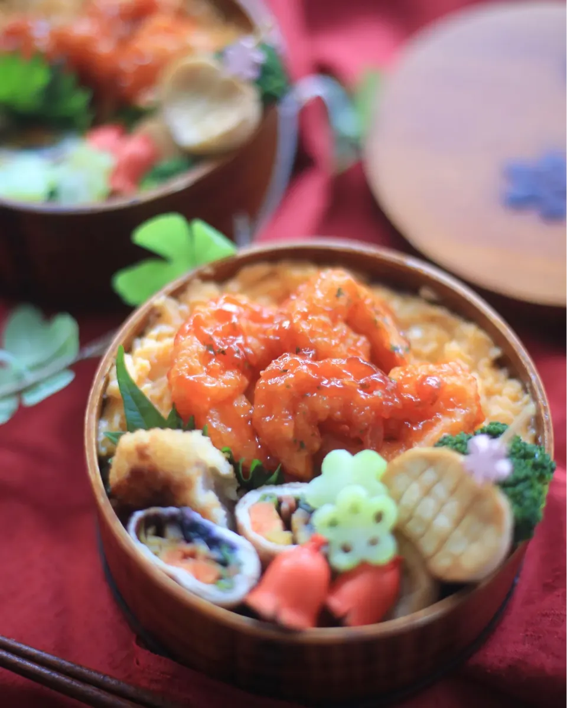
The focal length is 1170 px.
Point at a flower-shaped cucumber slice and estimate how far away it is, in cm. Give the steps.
Pixel: (357, 528)
Edge pixels: (325, 504), (393, 557)
Apparent size = √((393 − 325)² + (557 − 504)²) = 86 px
Real size ≈ 2.3 cm
Depth = focal length × real size / apparent size = 1170 × 2.3 / 86 = 31.3 cm
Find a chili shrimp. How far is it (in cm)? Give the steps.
Pixel: (223, 369)
Edge pixels: (221, 447), (225, 294)
Apparent size = √((225 − 221)² + (447 − 294)²) = 153 px
Real size ≈ 4.7 cm
Depth = focal length × real size / apparent size = 1170 × 4.7 / 153 = 35.9 cm
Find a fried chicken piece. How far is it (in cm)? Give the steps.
Pixel: (173, 473)
Edge pixels: (113, 457), (235, 488)
Apparent size = √((235 − 113)² + (488 − 457)²) = 126 px
Real size ≈ 3.6 cm
Depth = focal length × real size / apparent size = 1170 × 3.6 / 126 = 33.4 cm
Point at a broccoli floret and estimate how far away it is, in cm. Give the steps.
Pixel: (520, 478)
Edge pixels: (481, 428), (541, 515)
Apparent size = √((541 − 481)² + (515 − 428)²) = 106 px
Real size ≈ 2.9 cm
Depth = focal length × real size / apparent size = 1170 × 2.9 / 106 = 32.0 cm
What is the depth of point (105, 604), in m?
0.386
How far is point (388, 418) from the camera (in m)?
0.359
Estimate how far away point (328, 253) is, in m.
0.413
